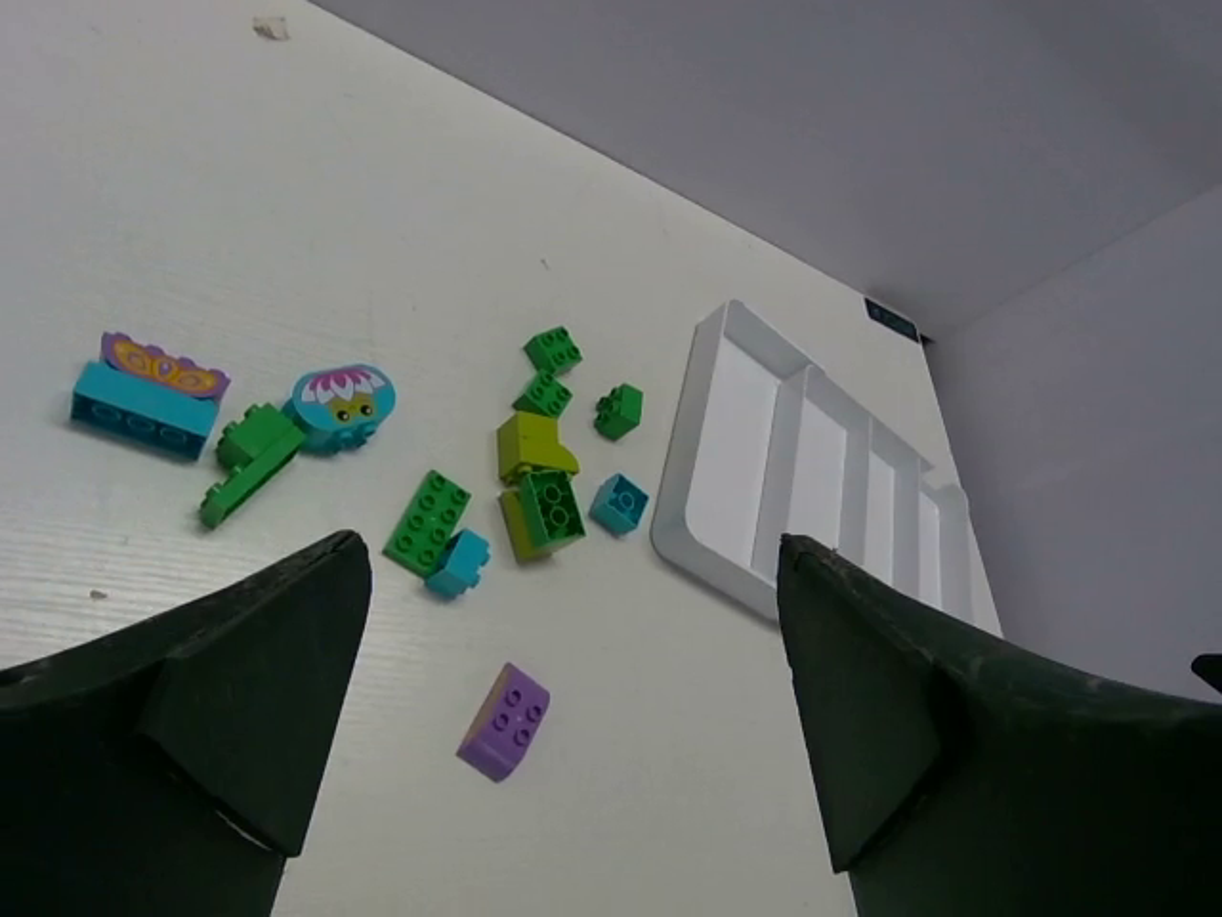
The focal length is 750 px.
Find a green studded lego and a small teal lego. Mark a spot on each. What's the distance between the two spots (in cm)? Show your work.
Green studded lego: pixel (621, 409), depth ≈ 57.3 cm
Small teal lego: pixel (617, 511), depth ≈ 54.9 cm
Difference in the image plane ≈ 7.6 cm
Depth difference = 57.3 - 54.9 = 2.4 cm
Straight-line distance = √(difference in the image plane² + depth difference²) = √(7.6² + 2.4²) = 8.0 cm
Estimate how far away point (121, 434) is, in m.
0.393
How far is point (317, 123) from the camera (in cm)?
55.0
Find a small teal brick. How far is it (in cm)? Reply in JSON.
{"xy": [117, 402], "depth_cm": 36.9}
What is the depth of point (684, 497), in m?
0.566
